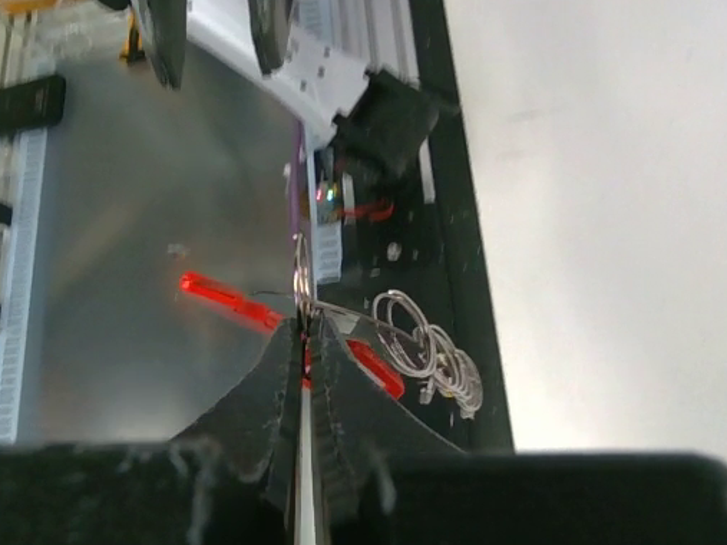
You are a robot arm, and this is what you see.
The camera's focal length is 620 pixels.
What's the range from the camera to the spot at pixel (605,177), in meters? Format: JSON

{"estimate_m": 0.592}

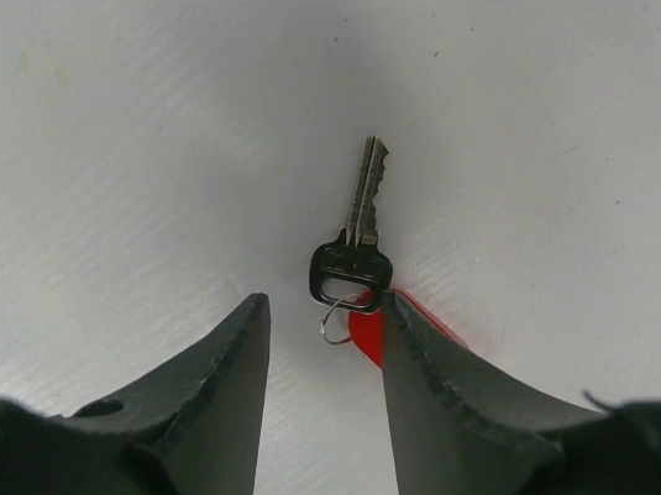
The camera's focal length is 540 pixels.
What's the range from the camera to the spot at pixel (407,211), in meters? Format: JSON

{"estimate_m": 0.163}

